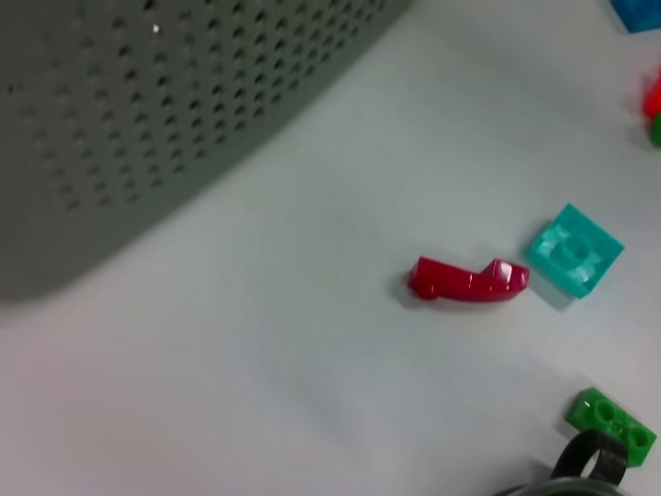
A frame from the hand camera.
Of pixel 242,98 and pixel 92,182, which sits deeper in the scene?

Pixel 242,98, it's more distant.

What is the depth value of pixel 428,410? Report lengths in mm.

Maybe 256 mm.

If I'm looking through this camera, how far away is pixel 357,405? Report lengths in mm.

253 mm, roughly.

